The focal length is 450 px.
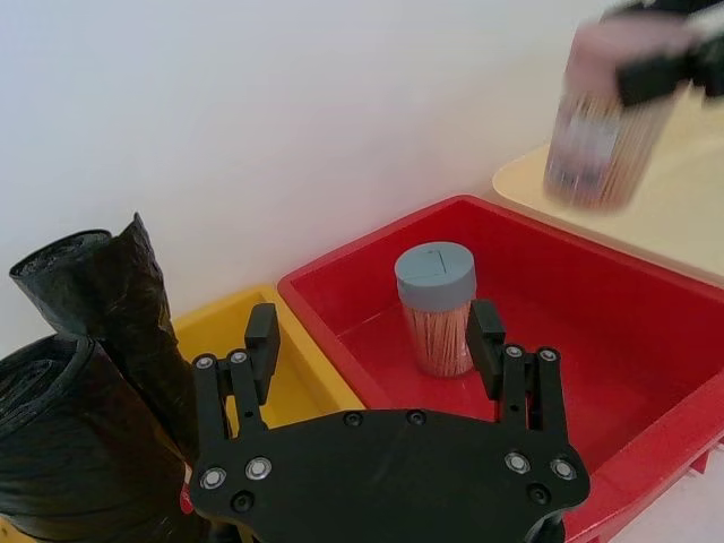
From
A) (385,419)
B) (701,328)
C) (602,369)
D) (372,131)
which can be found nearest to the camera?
(385,419)

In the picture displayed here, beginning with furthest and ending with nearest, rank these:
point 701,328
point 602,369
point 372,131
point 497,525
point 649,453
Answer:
1. point 372,131
2. point 602,369
3. point 701,328
4. point 649,453
5. point 497,525

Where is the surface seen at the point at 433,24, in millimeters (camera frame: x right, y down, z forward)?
(57, -194, 345)

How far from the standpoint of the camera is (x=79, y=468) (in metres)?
0.131

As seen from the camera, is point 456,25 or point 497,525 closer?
point 497,525

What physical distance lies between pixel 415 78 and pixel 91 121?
0.232 metres

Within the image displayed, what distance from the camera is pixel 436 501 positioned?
0.318ft

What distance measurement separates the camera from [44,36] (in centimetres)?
23.1

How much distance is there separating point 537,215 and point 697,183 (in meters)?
0.278

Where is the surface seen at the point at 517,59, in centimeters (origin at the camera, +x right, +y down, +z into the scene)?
(14.1, -19.3, 39.8)

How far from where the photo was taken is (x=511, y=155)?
43.4 cm

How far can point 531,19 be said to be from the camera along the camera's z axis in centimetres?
39.0

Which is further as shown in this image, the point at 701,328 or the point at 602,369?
the point at 602,369

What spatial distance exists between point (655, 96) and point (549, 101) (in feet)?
0.997

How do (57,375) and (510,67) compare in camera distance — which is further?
(510,67)

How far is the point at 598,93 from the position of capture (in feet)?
0.595

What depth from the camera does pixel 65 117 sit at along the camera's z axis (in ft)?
0.803

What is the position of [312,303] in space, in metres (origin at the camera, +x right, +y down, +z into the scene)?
(-0.038, 0.024, 0.350)

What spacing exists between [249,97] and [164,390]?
0.628ft

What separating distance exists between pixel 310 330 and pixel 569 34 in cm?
37.4

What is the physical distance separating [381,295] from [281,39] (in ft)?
0.683

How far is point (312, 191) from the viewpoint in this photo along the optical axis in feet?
1.111

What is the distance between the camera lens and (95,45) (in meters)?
0.243
